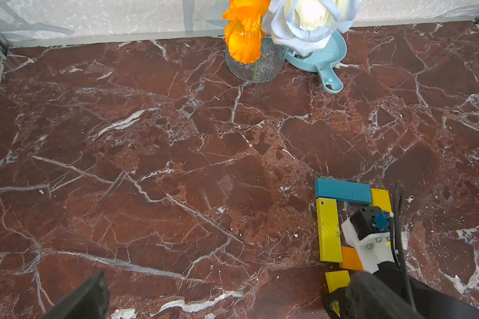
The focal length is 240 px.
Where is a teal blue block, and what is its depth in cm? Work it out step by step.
Pixel: (342, 190)
Opposite edges: (315, 187), (371, 195)
Apparent size = √((371 − 315)² + (195 − 187)²) = 57 px
True size ≈ 9.6 cm
Distance = focal length × true size ÷ apparent size = 240 × 9.6 ÷ 57 = 40.4 cm
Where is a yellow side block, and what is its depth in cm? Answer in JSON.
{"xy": [380, 198], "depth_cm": 40.8}
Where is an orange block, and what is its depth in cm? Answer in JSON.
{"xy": [351, 259], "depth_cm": 36.4}
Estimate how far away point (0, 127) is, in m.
0.415
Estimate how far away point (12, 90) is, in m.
0.446
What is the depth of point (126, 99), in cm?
45.9
